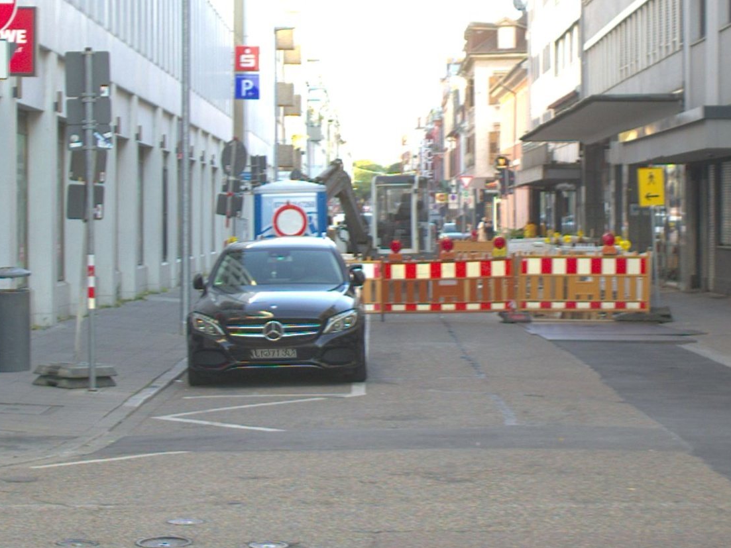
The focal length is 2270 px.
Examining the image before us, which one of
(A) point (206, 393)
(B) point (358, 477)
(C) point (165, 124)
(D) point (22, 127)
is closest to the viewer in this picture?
(B) point (358, 477)

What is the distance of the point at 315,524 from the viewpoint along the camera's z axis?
1181 cm

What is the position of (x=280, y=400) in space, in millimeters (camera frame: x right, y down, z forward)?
(-775, 1138, 20574)

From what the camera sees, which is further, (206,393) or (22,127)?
(22,127)

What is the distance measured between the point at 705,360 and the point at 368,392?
22.7ft

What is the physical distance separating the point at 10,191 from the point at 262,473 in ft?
47.9

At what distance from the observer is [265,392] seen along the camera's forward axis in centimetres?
2150

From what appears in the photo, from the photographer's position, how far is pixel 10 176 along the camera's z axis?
92.7 feet

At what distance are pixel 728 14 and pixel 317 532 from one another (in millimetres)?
35629

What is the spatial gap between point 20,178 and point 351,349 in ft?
24.8

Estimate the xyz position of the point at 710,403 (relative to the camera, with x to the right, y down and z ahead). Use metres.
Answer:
(3.09, 1.15, 20.51)

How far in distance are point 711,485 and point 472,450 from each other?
94.6 inches

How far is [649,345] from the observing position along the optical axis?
29960 millimetres

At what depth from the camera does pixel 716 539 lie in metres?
11.4

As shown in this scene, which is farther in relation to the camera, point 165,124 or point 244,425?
point 165,124

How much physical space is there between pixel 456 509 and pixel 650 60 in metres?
49.6

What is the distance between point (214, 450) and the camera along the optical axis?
15888 mm

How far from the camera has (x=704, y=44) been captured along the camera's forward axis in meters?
49.1

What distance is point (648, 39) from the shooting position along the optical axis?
61.3m

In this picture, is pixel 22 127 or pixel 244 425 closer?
pixel 244 425

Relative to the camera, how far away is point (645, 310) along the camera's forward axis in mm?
36653

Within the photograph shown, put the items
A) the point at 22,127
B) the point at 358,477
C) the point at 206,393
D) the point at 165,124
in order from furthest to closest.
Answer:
the point at 165,124, the point at 22,127, the point at 206,393, the point at 358,477

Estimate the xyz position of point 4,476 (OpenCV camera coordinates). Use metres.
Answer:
(-2.29, 1.28, 14.37)
